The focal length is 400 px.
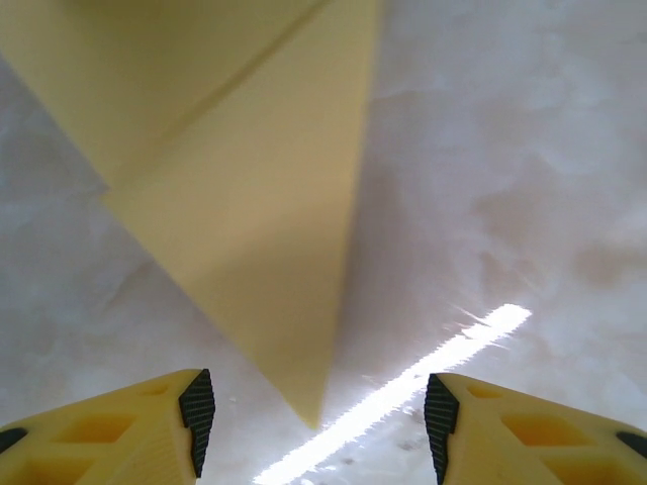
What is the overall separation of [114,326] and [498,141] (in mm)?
147

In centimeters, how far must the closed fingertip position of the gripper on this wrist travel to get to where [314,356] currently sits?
4.1

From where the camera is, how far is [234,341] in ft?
0.44

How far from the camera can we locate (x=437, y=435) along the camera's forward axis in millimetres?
87

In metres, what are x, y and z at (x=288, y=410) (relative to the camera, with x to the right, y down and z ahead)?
(-0.010, 0.058, 0.139)

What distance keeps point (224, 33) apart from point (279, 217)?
0.06 meters

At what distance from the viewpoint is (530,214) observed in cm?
13.7

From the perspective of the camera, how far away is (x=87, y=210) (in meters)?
0.13

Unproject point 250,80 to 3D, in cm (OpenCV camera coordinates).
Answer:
(-2.1, -5.3, 12.7)

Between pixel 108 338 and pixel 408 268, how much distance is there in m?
0.11

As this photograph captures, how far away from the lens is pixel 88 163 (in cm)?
13.3

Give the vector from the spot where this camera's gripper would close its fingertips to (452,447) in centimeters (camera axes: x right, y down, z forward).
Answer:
(2.6, 0.6, -1.5)

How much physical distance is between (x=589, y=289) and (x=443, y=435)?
9.2cm

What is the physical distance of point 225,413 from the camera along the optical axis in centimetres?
13.8

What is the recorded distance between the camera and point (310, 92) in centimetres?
12.9

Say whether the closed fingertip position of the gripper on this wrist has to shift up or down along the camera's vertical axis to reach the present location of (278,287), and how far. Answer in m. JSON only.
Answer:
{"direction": "up", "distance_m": 0.021}

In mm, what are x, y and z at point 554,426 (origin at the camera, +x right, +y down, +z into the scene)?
(42, 32, 69)

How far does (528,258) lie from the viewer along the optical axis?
0.14m

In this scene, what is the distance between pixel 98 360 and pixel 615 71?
204 millimetres

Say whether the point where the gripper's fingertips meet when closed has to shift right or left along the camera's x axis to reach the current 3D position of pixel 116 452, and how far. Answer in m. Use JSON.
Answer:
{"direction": "left", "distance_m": 0.030}

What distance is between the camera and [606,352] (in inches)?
5.52

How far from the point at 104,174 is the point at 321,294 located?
83 mm
